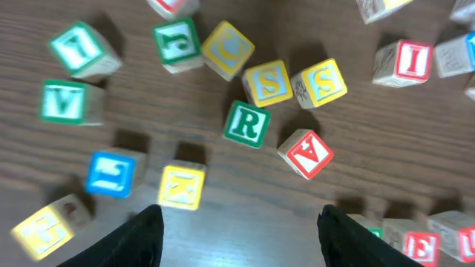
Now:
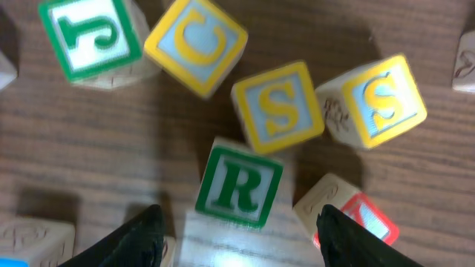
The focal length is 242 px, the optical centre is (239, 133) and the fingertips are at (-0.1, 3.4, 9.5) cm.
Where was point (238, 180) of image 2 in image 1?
[247, 119]
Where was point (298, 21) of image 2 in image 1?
[282, 40]
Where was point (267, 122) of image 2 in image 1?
[263, 89]
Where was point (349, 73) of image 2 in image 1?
[307, 68]
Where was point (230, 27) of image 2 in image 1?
[245, 42]
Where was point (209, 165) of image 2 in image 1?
[231, 112]
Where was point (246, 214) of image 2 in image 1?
[251, 138]
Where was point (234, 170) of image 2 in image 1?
[245, 113]
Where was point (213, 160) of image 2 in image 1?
[233, 109]
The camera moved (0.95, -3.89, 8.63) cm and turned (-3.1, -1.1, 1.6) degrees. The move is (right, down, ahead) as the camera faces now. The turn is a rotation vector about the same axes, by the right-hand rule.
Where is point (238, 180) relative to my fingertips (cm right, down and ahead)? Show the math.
Same point in image 1: (247, 119)
Lens distortion: small
Without the rotation = (247, 119) rotated by (3.1, 1.1, -1.6) degrees = (251, 106)
Parallax in y = 106 - 180 = -74 px
Pixels from centre = 106 - 133 = -27 px
Depth = (focal length * move down - pixels from centre * move ahead) / parallax = (242 * (-3.89) - (-27) * 8.63) / (-74) = (-941.38 - (-233.01)) / (-74) = -708.37 / (-74) = 9.6 cm
Right of the camera = (x - centre x) * depth / focal length = (238 - 239) * 9.6 / 242 = 0.0 cm
Down from the camera = (y - centre y) * depth / focal length = (180 - 133) * 9.6 / 242 = 1.9 cm
Offset = (right, down, depth) - fingertips = (0.0, 1.9, 9.6) - (-0.1, 3.4, 9.5) = (0.1, -1.5, 0.1) cm
Between the fingers? maybe
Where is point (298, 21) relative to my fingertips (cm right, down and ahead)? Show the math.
Same point in image 1: (282, 40)
Lens distortion: small
Without the rotation = (282, 40) rotated by (3.1, 1.1, -1.6) degrees = (285, 23)
Parallax in x = 285 - 298 = -13 px
Pixels from centre = 285 - 239 = 46 px
Depth = (focal length * move right - pixels from centre * move ahead) / parallax = (242 * 0.95 - 46 * 8.63) / (-13) = (229.9 - 396.98) / (-13) = -167.08 / (-13) = 12.9 cm
Right of the camera = (x - centre x) * depth / focal length = (298 - 239) * 12.9 / 242 = 3.1 cm
Down from the camera = (y - centre y) * depth / focal length = (21 - 133) * 12.9 / 242 = -6.0 cm
Offset = (right, down, depth) - fingertips = (3.1, -6.0, 12.9) - (-0.1, 3.4, 9.5) = (3.2, -9.4, 3.4) cm
Between the fingers? no
